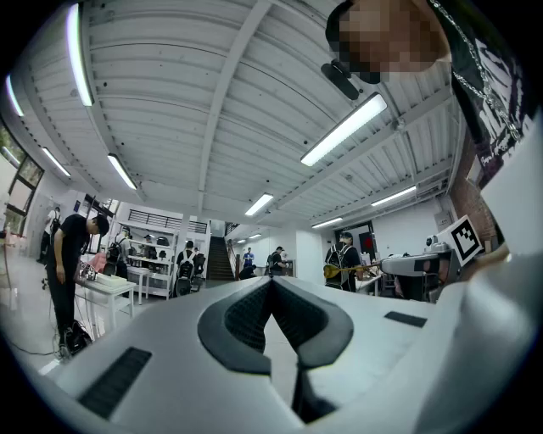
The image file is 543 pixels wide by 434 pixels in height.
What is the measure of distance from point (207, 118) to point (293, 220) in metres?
4.228

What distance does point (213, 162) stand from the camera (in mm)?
2181

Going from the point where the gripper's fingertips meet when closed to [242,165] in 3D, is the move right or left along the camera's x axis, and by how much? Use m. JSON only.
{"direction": "left", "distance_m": 0.535}

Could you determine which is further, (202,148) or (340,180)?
(340,180)

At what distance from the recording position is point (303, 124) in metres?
1.491

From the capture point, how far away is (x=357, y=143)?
167.0 cm

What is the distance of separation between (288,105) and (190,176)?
2419 mm

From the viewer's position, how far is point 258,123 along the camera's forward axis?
1.503 meters

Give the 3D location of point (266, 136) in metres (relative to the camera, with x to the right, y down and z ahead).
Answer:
(-0.046, -1.162, 1.694)

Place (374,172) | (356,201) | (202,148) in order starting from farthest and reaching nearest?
(356,201) > (374,172) > (202,148)

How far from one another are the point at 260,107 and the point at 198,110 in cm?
80.3

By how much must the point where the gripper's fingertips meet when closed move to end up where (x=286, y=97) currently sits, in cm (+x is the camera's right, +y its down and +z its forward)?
(18.1, -142.3, 104.7)

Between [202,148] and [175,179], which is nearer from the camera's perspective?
[202,148]

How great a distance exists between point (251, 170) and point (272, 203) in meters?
1.554

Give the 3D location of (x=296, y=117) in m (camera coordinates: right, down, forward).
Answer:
(0.345, -1.274, 1.404)

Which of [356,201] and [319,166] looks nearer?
[319,166]

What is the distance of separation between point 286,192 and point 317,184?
92.9 cm

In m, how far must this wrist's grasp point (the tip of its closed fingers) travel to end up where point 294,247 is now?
4.682

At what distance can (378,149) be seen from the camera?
1697mm

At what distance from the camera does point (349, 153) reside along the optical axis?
6.043 ft

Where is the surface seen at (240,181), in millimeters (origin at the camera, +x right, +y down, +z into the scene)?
(-665, -752, 2786)

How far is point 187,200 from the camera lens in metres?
3.614

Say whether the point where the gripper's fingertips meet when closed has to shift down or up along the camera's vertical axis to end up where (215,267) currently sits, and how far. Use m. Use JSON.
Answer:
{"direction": "down", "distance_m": 2.605}

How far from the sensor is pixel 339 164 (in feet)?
6.599

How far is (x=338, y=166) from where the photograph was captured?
204.5 centimetres

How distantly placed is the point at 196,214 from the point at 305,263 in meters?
4.321

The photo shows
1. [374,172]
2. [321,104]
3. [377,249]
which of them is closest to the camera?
[321,104]
